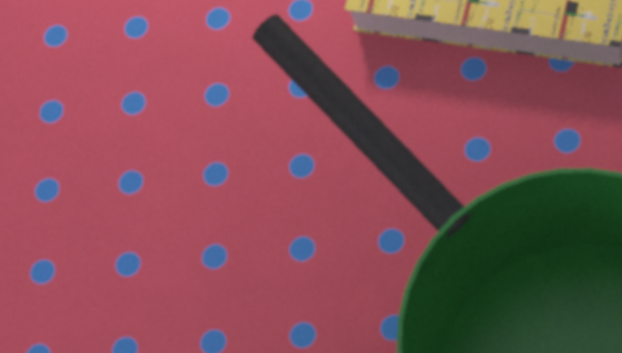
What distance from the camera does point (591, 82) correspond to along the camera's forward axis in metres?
1.15

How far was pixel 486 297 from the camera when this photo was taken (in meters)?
1.10

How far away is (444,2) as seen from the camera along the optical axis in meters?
1.16

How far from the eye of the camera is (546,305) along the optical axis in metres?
1.09

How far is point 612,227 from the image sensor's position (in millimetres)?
1068

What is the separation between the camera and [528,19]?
1.14 metres

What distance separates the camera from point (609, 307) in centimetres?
108.2
